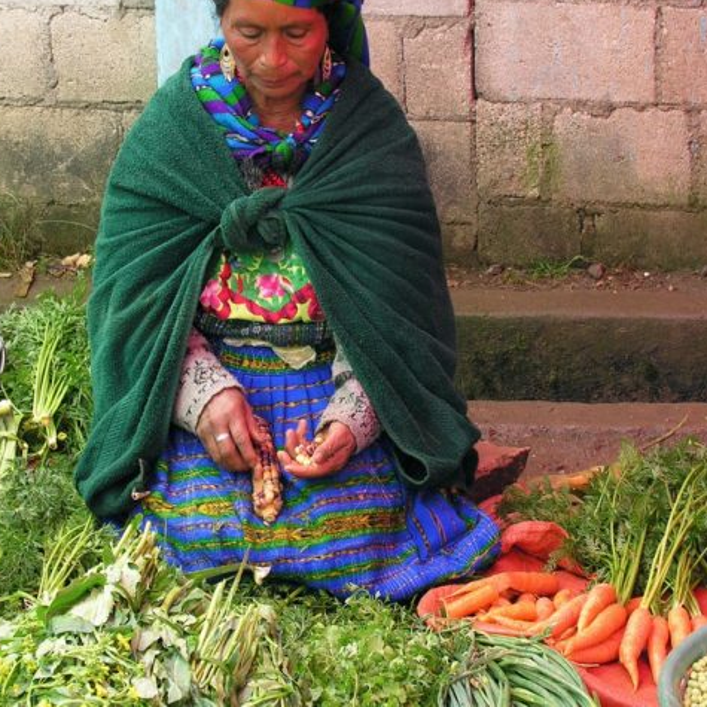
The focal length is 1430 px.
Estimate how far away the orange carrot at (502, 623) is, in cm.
321.5
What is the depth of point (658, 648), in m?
3.17
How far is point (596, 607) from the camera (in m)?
3.27
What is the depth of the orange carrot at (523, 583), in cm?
340.0
